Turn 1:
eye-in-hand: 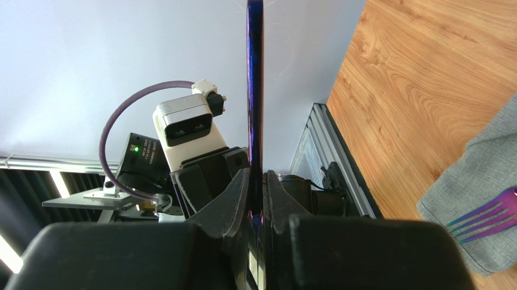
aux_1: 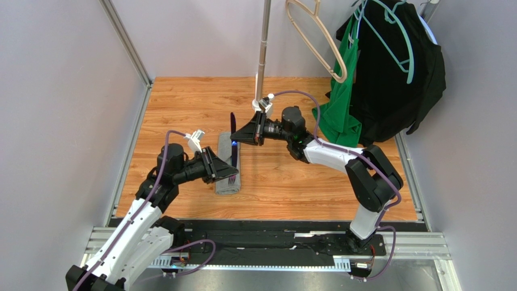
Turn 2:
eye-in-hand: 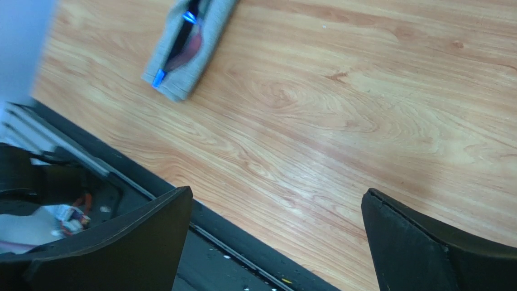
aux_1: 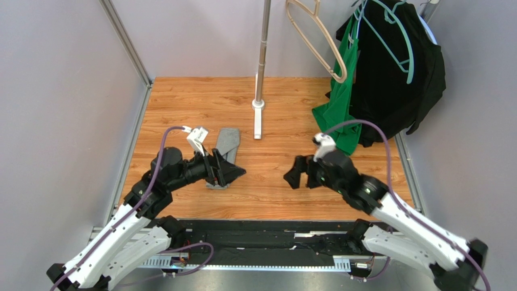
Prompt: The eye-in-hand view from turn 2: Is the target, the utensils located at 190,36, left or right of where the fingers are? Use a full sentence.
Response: To line up with the utensils located at 190,36, the gripper must shift left.

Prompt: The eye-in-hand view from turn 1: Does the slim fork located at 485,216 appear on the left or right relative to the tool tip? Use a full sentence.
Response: To center on the slim fork located at 485,216, the arm must translate right.

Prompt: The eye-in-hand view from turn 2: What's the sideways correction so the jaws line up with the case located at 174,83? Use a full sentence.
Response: Lining my fingers up with the case located at 174,83 takes a sideways move of 0.130 meters to the left.

